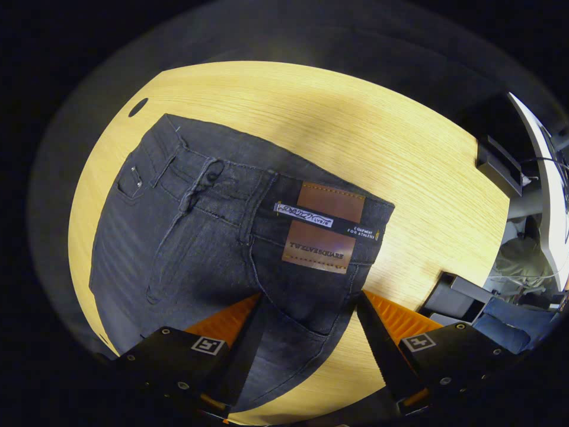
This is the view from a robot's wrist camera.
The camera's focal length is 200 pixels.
Is point column 169, row 105 nearer the camera than point column 291, row 193, or is it the reverse?
point column 291, row 193
Point to the waist.
column 283, row 207
